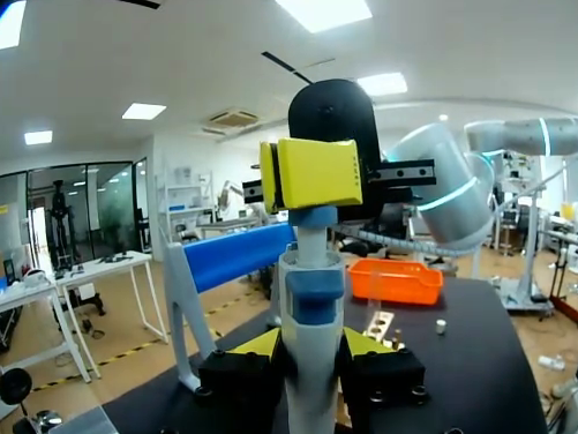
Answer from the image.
> Okay, how far behind the point at <197, 364> does the point at <190, 177> sit?
approx. 4.30 metres
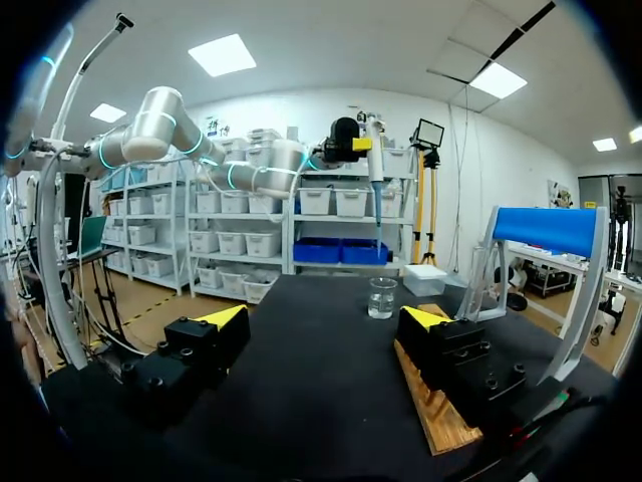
> Okay, how far behind the point at <384, 81> does the point at <461, 229> sit?
approx. 0.32 metres
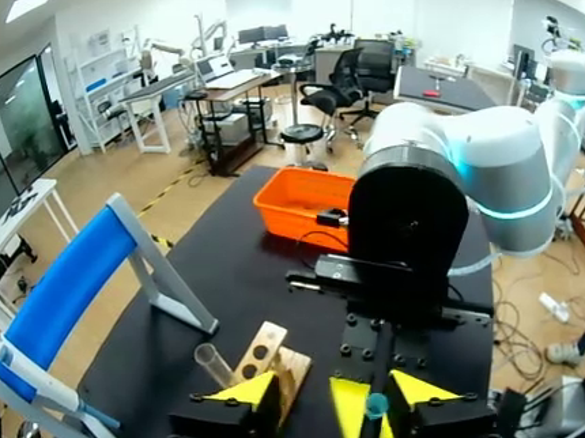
> Okay, how far behind the point at <135, 222> does the point at <361, 150> sit?
approx. 2.18 metres
